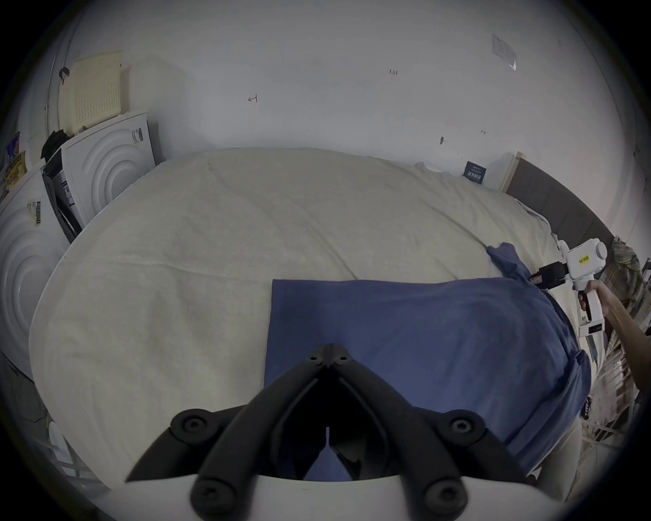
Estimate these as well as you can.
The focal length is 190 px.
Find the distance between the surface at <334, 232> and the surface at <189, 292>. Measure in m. 0.245
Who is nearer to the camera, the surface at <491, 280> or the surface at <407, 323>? surface at <407, 323>
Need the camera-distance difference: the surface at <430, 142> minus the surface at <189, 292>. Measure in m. 0.583
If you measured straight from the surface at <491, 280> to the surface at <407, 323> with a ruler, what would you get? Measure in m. 0.233
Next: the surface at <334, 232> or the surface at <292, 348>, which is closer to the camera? surface at <292, 348>
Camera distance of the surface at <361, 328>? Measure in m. 0.209
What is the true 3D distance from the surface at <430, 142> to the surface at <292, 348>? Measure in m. 1.112
